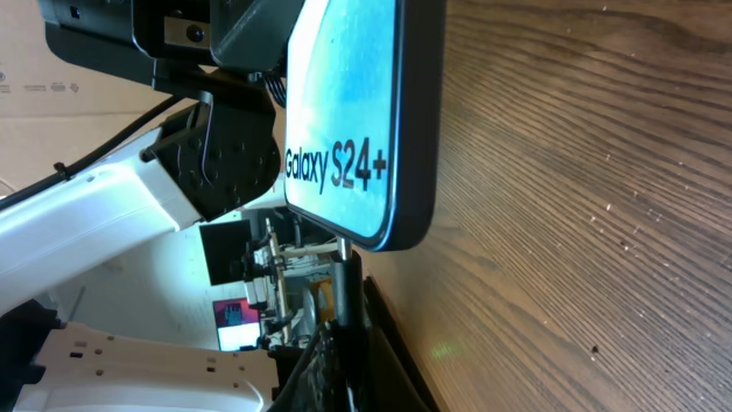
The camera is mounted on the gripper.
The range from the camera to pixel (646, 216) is 6 inches.
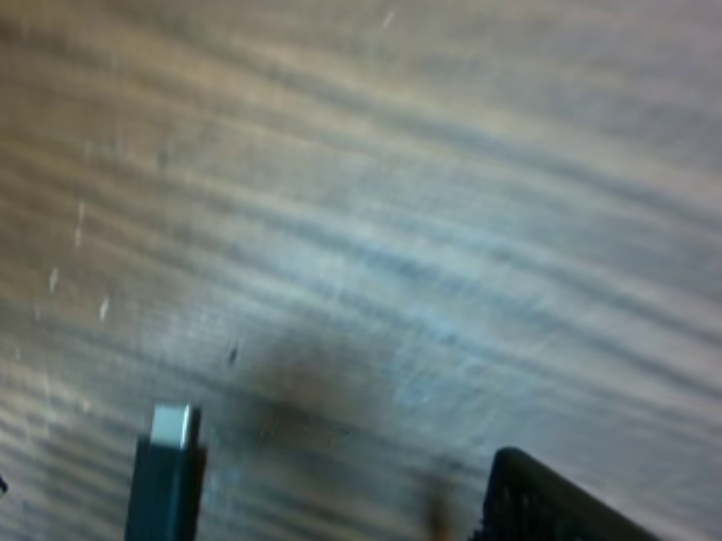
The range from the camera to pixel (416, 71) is 6 inches.
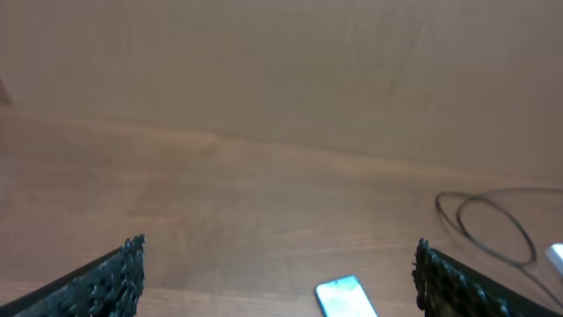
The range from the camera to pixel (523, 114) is 27 inches.
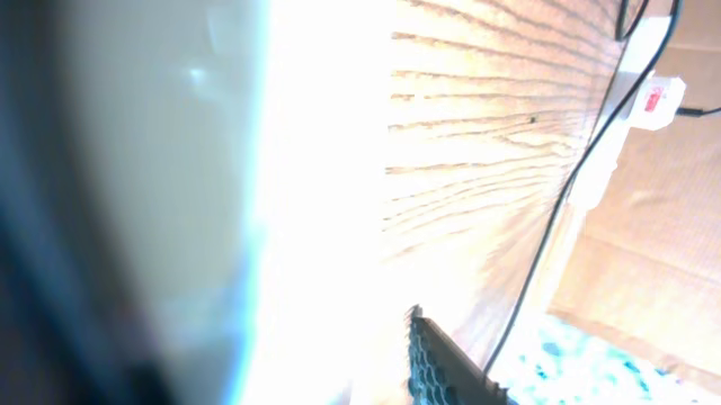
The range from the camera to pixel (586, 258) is 28 inches.
